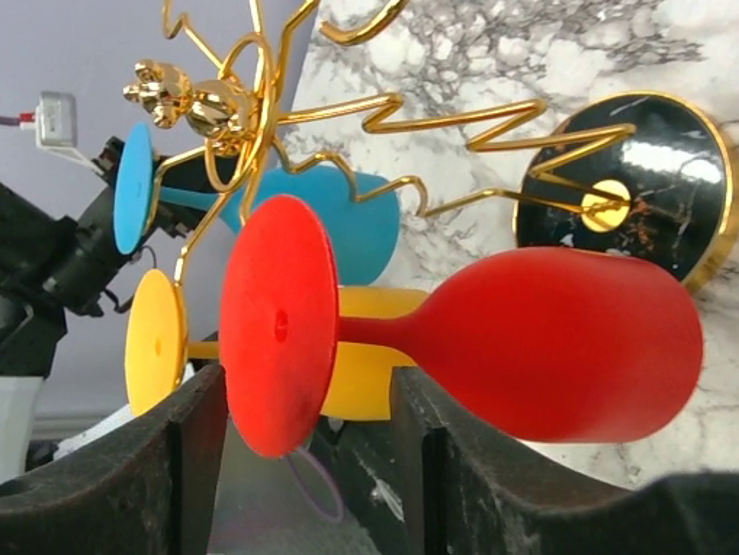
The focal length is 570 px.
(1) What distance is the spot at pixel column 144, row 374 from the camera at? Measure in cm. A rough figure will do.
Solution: Approximately 27 centimetres
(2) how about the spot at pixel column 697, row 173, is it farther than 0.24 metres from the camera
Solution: Yes
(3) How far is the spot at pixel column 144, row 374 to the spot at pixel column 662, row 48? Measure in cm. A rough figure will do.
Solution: Approximately 39 centimetres
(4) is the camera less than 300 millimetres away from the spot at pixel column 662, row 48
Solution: No
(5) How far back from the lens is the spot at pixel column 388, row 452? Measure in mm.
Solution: Approximately 586 millimetres
